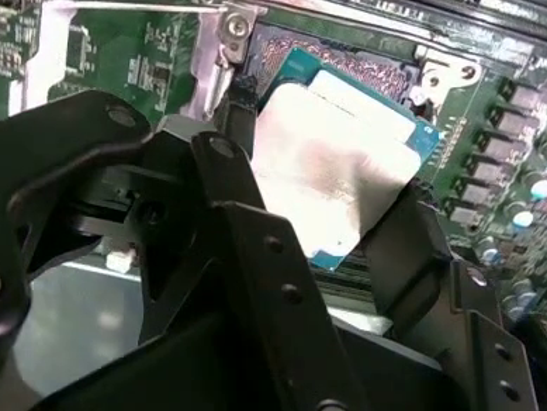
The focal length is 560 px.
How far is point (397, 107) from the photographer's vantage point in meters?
0.139

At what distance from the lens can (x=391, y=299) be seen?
0.434ft

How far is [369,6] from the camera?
0.599 ft

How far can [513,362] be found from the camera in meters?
0.091

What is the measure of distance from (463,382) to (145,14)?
15.4 cm

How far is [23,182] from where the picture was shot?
7.9cm

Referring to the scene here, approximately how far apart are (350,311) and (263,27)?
13.6 centimetres

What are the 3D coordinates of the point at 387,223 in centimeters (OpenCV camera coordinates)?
(3.0, 0.5, 14.9)

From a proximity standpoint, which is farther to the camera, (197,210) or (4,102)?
(4,102)

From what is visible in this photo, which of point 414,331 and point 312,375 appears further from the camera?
point 414,331

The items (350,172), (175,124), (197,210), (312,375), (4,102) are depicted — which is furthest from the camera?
(4,102)

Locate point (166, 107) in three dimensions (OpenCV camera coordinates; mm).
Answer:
(-39, -36, 205)

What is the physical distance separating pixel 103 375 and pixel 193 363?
0.44 inches

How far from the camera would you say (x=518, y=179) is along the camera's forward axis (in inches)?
8.60

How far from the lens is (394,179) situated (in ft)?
0.474

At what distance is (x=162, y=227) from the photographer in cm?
10.6

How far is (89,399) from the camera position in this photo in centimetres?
6.0

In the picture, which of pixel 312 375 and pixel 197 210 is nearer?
pixel 312 375

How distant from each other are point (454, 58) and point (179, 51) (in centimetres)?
9.6

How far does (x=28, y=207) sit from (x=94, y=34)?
127 millimetres

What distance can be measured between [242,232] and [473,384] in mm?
41

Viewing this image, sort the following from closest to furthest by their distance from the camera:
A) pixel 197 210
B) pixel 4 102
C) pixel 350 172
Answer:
1. pixel 197 210
2. pixel 350 172
3. pixel 4 102

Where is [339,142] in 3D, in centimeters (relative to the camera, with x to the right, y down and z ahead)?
(1.6, -1.6, 13.8)
